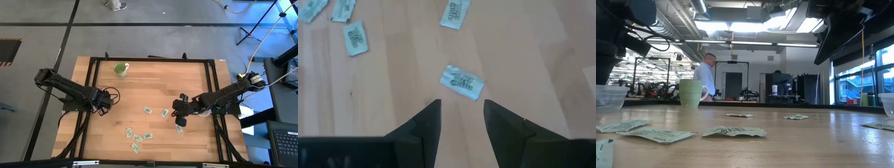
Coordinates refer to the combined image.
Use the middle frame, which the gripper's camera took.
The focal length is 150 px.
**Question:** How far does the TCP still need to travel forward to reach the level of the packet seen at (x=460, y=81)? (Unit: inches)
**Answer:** 4.6

